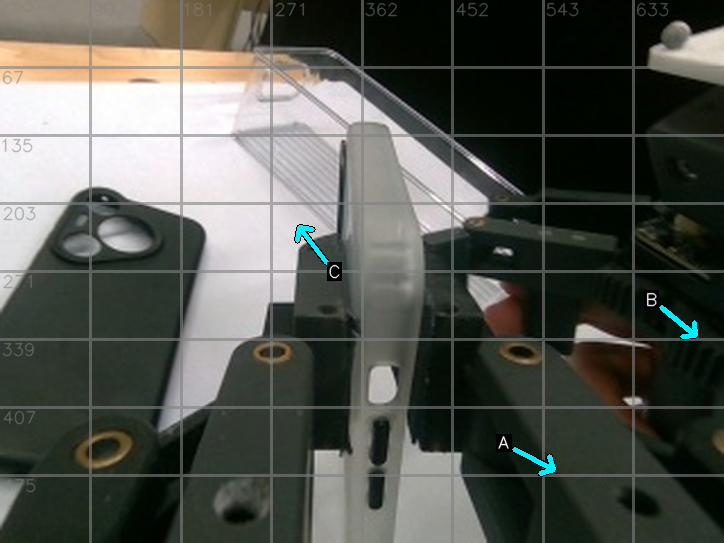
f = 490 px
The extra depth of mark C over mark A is 297 mm.
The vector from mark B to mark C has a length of 259 mm.
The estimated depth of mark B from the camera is 130 mm.
